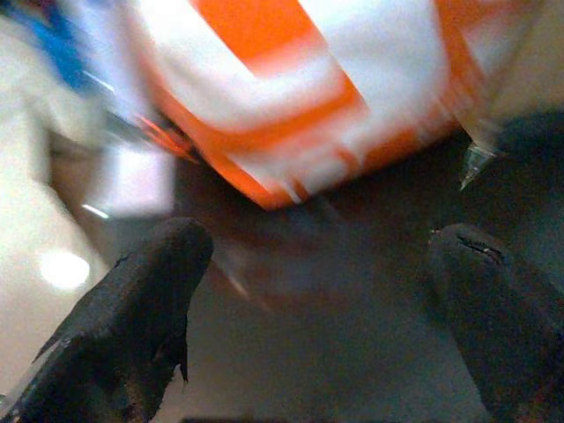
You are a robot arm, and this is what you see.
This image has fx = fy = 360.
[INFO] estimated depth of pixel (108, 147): 402mm.
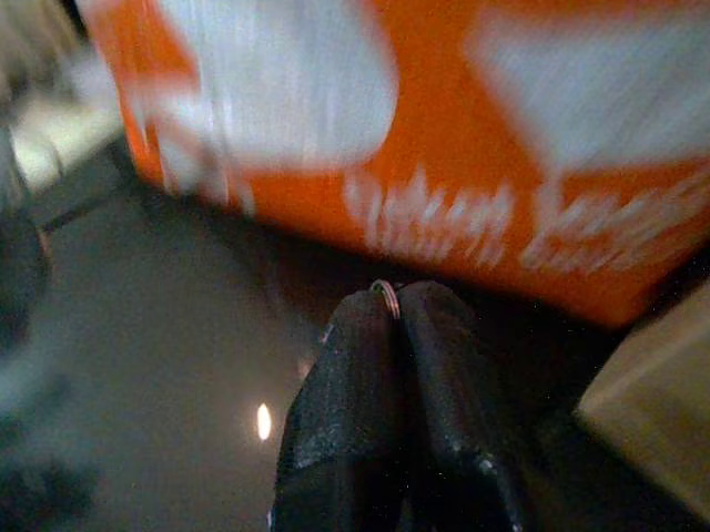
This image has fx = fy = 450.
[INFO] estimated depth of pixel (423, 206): 148mm.
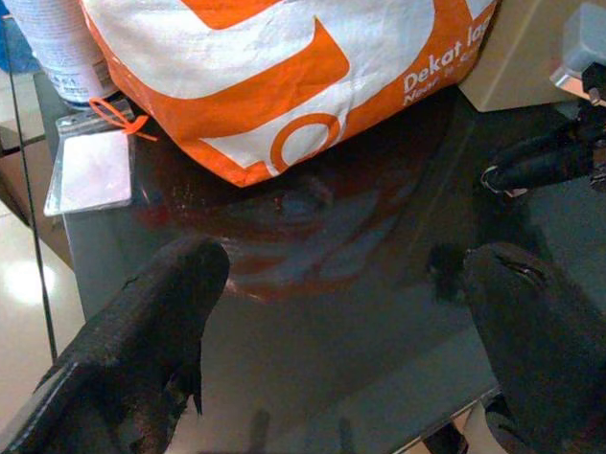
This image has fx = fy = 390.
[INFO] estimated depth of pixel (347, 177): 327mm.
